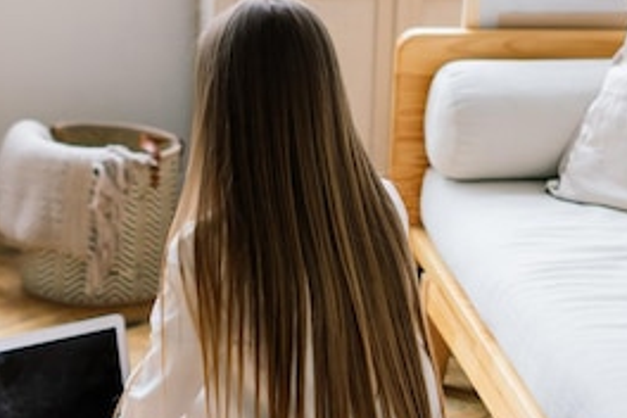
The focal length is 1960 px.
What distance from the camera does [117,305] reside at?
3.45 metres

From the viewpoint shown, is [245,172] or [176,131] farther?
[176,131]

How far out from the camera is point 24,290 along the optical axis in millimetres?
3513

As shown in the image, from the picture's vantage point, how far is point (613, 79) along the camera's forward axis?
2.90m

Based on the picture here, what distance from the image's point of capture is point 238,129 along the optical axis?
80.9 inches

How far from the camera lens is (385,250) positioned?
2.11 metres

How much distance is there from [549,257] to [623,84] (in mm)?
408

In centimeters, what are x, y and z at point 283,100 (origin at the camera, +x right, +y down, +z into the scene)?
(-3, -11, 205)

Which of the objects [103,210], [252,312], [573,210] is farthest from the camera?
[103,210]

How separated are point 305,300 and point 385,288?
98 millimetres

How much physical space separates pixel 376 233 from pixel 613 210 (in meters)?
0.80

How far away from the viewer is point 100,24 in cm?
384

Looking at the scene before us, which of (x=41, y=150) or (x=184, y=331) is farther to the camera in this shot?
(x=41, y=150)

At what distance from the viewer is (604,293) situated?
7.95 ft

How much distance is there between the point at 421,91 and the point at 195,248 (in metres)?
1.08

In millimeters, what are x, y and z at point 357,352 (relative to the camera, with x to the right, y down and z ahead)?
(47, 152, 2074)

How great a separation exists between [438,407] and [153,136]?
5.05 feet

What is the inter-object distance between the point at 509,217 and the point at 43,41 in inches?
54.3

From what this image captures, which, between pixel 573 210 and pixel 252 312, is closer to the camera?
pixel 252 312

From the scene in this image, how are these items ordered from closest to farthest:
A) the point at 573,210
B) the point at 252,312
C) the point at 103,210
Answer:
the point at 252,312
the point at 573,210
the point at 103,210

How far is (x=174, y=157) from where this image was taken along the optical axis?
3501mm

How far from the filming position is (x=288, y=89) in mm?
2051

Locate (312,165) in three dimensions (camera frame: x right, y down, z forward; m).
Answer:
(0.00, -0.05, 2.06)
